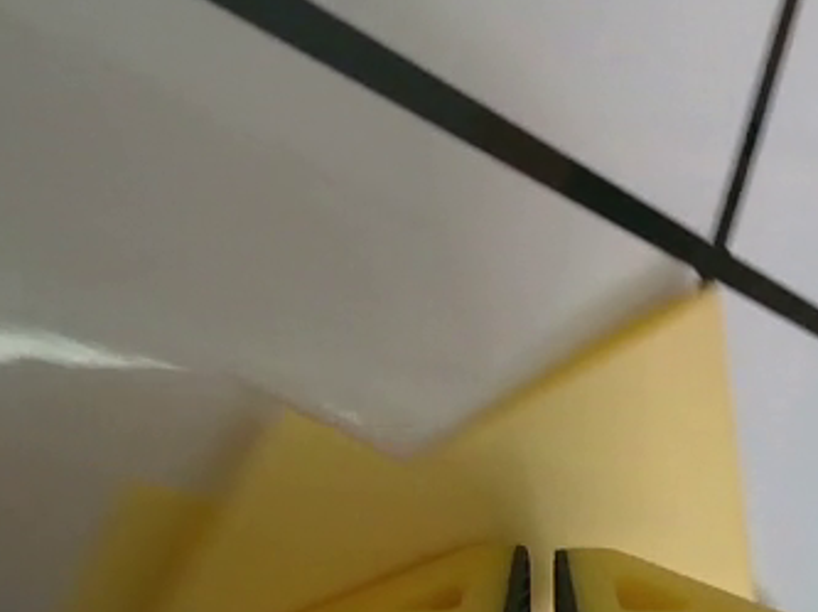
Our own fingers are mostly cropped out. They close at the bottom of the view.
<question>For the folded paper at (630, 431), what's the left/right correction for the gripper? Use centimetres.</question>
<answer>right 1.0cm</answer>
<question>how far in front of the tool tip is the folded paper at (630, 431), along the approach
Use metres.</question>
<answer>0.018m</answer>
